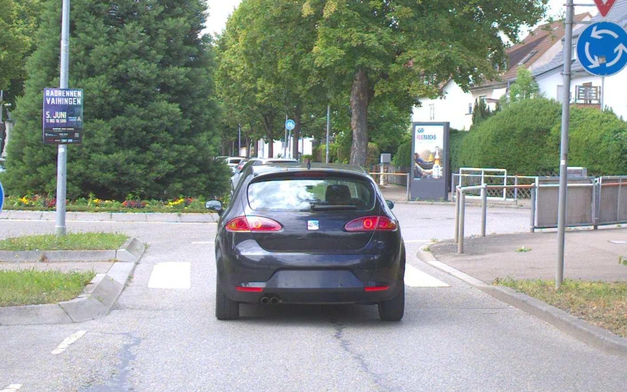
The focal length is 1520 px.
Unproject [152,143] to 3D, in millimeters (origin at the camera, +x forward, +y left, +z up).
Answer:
(36870, 3896, 1276)

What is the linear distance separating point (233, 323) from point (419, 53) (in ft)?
146

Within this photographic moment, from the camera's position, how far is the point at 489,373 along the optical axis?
10.8 m

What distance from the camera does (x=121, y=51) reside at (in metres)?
36.5

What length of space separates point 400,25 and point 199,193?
2192 centimetres

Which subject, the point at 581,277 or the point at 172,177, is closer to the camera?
the point at 581,277

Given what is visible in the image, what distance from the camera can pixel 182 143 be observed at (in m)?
36.8

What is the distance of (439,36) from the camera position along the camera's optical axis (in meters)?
58.3

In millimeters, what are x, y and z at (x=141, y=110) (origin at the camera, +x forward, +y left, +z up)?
(36589, 4156, 2057)

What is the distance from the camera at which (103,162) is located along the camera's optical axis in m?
35.9

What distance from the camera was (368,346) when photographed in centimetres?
1209

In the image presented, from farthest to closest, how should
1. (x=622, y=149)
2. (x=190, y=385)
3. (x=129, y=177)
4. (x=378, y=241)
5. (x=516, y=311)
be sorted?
(x=622, y=149) > (x=129, y=177) > (x=516, y=311) > (x=378, y=241) > (x=190, y=385)

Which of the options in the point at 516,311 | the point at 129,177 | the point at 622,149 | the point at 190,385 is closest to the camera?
the point at 190,385

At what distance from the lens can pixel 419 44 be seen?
57.4m

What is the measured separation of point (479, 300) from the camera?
628 inches

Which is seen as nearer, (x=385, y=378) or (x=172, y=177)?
(x=385, y=378)

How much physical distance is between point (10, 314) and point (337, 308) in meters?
2.85

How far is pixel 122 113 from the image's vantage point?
121 ft

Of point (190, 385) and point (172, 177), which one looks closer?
point (190, 385)

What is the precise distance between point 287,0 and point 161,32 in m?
22.2

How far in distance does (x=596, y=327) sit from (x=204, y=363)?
3.63m

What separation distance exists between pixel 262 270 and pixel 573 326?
2.80m

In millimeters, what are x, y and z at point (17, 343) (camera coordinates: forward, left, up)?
(12108, 2358, -1164)
